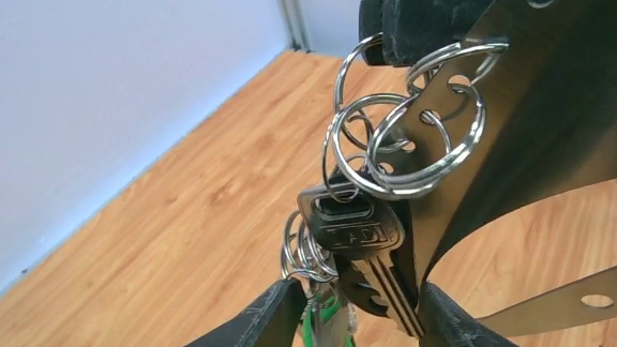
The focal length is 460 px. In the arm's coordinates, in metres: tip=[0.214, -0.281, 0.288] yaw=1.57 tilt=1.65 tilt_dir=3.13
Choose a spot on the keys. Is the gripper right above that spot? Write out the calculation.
Keys: pixel (359, 237)
Going straight down, the gripper lands at: (354, 291)
Gap right in the picture ≈ 0.007 m
Gap up in the picture ≈ -0.004 m
Picture right, in the arm's axes = (cos(yaw), sin(yaw)) = (cos(1.57), sin(1.57)) = (0.001, 1.000)
Picture up, in the arm's axes = (-sin(yaw), cos(yaw)) = (-1.000, 0.001)
Move = gap right × picture right + gap up × picture up = 0.007 × (0.001, 1.000) + (-0.004) × (-1.000, 0.001) = (0.004, 0.007) m
Goal = tip + move = (0.214, -0.281) + (0.004, 0.007) = (0.218, -0.274) m
Distance to move = √(0.004² + 0.007²) = 0.008 m
Lined up (within 0.02 m)? 0.008 < 0.02, so yes
